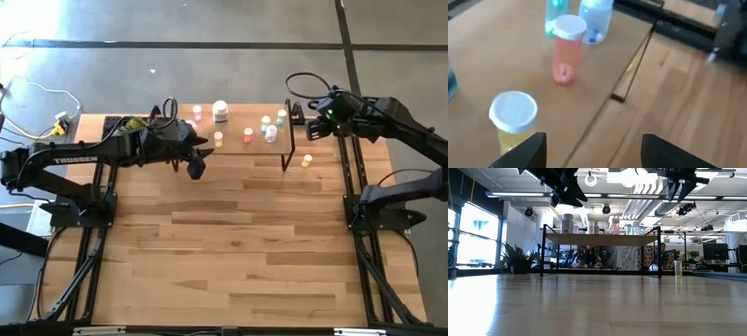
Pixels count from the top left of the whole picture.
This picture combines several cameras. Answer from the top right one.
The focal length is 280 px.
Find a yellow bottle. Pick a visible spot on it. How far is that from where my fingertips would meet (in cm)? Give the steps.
Where the fingertips would meet: pixel (599, 147), depth ≈ 11.0 cm
Yellow bottle: pixel (514, 117), depth ≈ 16.0 cm
Forward = object depth − fingertip depth = 16.0 − 11.0 = 5.0 cm
Right of the fingertips ≈ -4.4 cm
Down from the fingertips ≈ -0.8 cm
Total distance = √(forward² + right² + down²) = √(5.0² + (-4.4)² + (-0.8)²) = 6.7 cm
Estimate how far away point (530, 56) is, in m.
0.284
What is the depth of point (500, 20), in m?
0.320
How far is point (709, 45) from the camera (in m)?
0.564
